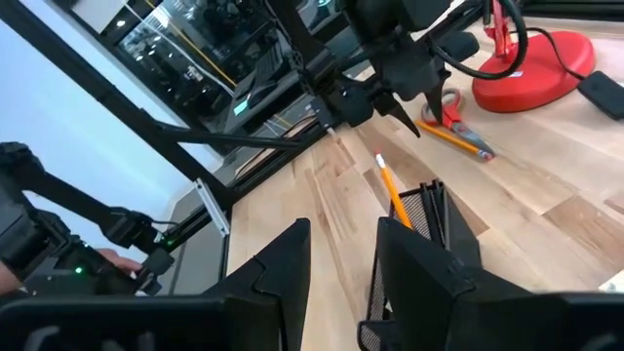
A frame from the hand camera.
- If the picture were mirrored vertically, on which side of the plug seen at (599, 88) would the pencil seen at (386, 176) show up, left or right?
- left
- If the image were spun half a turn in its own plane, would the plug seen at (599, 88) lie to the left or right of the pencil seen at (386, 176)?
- left
